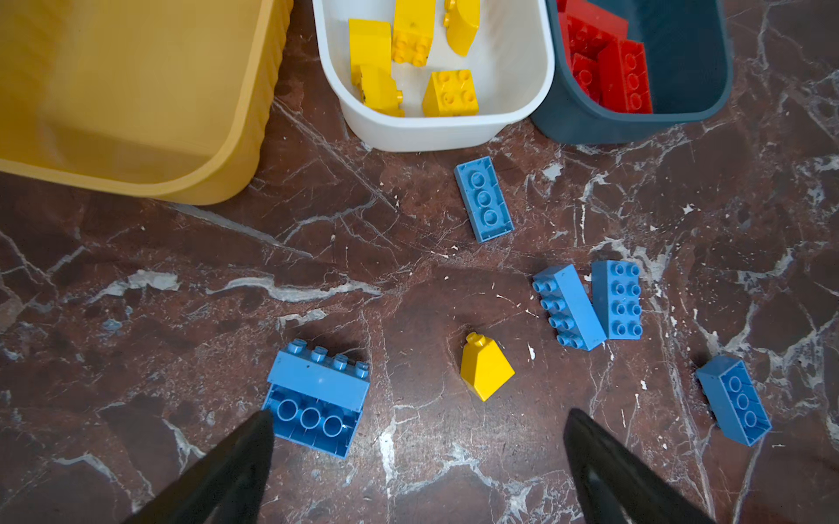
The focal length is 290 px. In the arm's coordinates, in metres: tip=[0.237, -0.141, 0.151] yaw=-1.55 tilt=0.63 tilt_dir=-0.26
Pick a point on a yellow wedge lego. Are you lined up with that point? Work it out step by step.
Yellow wedge lego: pixel (485, 366)
Spot straight below the gripper: (379, 355)
Offset right in the image ≈ 0.075 m
Offset up in the image ≈ -0.005 m
Image right, in the arm's axes = (cos(yaw), sin(yaw)) = (cos(-1.55), sin(-1.55)) = (0.021, -1.000)
Image up, in the arm's axes = (-sin(yaw), cos(yaw)) = (1.000, 0.021)
Move = offset right × image right + offset up × image up = 0.075 × (0.021, -1.000) + (-0.005) × (1.000, 0.021) = (-0.003, -0.075) m
Target = tip + move = (0.237, -0.141) + (-0.003, -0.075) = (0.234, -0.216) m
Distance to move = √((-0.003)² + (-0.075)²) = 0.075 m
Lined up (within 0.02 m)? 0.075 ≥ 0.02, so no
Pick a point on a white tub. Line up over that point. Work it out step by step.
White tub: pixel (508, 60)
Spot straight below the gripper: (379, 355)
Offset right in the image ≈ 0.105 m
Offset up in the image ≈ 0.230 m
Image right, in the arm's axes = (cos(yaw), sin(yaw)) = (cos(-1.55), sin(-1.55)) = (0.021, -1.000)
Image up, in the arm's axes = (-sin(yaw), cos(yaw)) = (1.000, 0.021)
Move = offset right × image right + offset up × image up = 0.105 × (0.021, -1.000) + 0.230 × (1.000, 0.021) = (0.232, -0.100) m
Target = tip + move = (0.237, -0.141) + (0.232, -0.100) = (0.469, -0.241) m
Distance to move = √(0.232² + (-0.100)²) = 0.253 m
Lined up before moving (within 0.02 m)? 0.253 ≥ 0.02, so no
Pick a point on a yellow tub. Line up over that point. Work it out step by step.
Yellow tub: pixel (138, 86)
Spot straight below the gripper: (379, 355)
Offset right in the image ≈ -0.179 m
Offset up in the image ≈ 0.189 m
Image right, in the arm's axes = (cos(yaw), sin(yaw)) = (cos(-1.55), sin(-1.55)) = (0.021, -1.000)
Image up, in the arm's axes = (-sin(yaw), cos(yaw)) = (1.000, 0.021)
Move = offset right × image right + offset up × image up = -0.179 × (0.021, -1.000) + 0.189 × (1.000, 0.021) = (0.185, 0.183) m
Target = tip + move = (0.237, -0.141) + (0.185, 0.183) = (0.422, 0.042) m
Distance to move = √(0.185² + 0.183²) = 0.260 m
Lined up before moving (within 0.02 m)? 0.260 ≥ 0.02, so no
